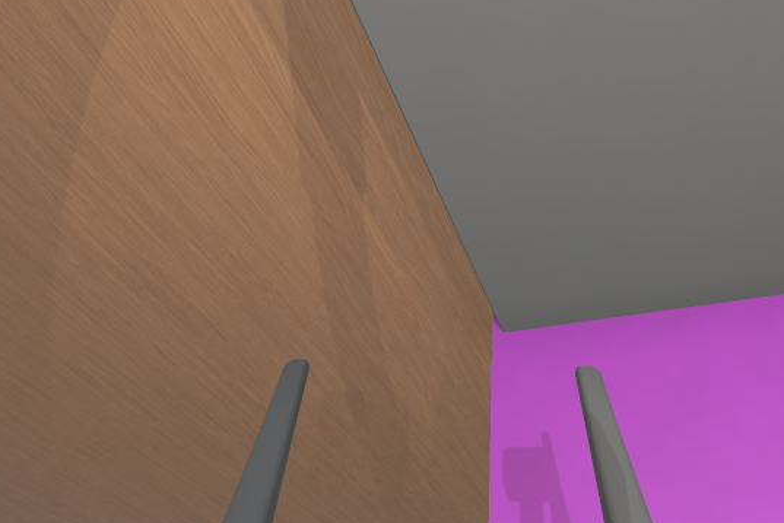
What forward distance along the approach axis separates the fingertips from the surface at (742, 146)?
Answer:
0.27 m
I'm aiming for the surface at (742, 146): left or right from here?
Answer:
right
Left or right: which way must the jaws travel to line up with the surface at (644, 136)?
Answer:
right
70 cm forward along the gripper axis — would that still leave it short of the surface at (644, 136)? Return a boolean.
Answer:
false
